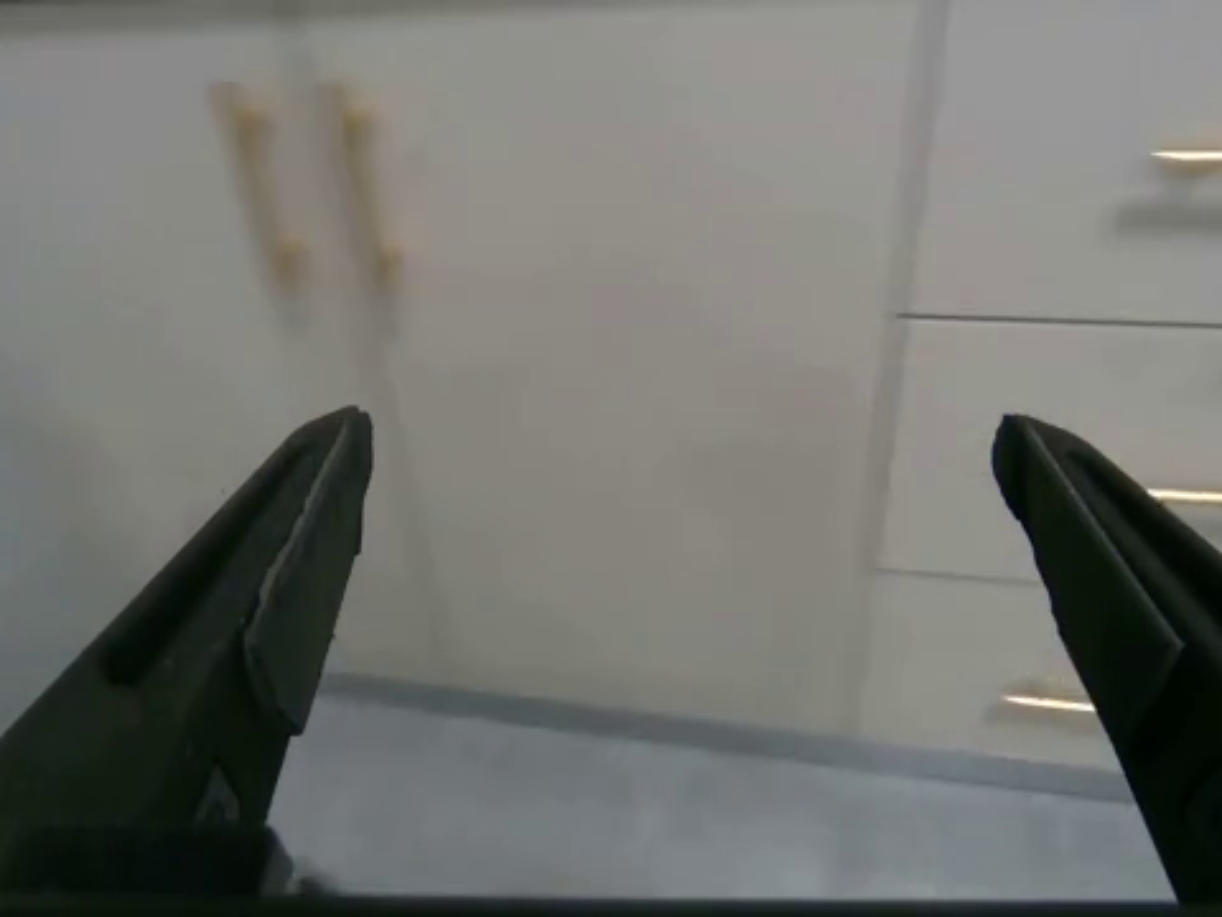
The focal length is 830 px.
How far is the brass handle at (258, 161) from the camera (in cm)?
53.9
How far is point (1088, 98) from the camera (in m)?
0.433
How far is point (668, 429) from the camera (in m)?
0.605
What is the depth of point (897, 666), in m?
0.676
